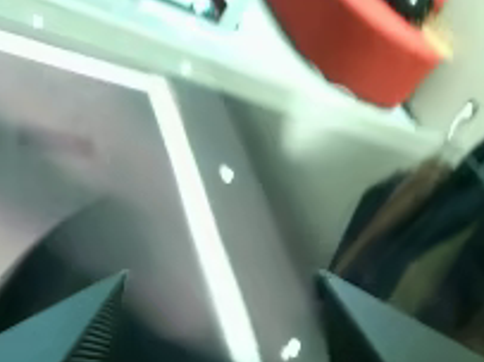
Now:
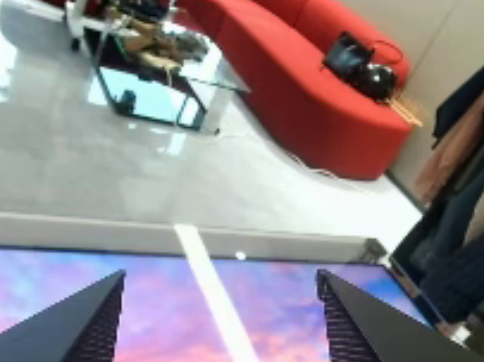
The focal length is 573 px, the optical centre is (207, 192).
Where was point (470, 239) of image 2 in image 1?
out of view
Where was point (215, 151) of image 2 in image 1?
[236, 44]
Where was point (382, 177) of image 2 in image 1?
[398, 107]
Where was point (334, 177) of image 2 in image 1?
[353, 96]
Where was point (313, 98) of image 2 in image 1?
[346, 6]
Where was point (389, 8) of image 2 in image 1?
out of view
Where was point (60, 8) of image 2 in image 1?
out of view
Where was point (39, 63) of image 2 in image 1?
out of view
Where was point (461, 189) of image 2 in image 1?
out of view
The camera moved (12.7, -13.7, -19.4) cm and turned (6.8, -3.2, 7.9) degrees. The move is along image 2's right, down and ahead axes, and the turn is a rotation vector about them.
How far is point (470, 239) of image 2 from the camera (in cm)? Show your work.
Same point in image 1: out of view, so can't triangulate
Depth ≈ 102.5 cm
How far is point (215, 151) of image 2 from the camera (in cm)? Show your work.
Same point in image 1: (236, 44)
Lens distortion: small
Corrected for the turn = (236, 44) rotated by (-6.8, 3.2, -7.9) degrees = (251, 109)
Shift in y = 109 − 151 = -42 px
Pixels from centre = 109 − 192 = -83 px
Depth = (focal length × move down − pixels from centre × move ahead) ÷ shift = (573 × (-13.7) − (-83) × (-19.4)) ÷ (-42) = (-7850.1 − 1610.2) ÷ (-42) = -9460.3 ÷ (-42) = 225.2 cm
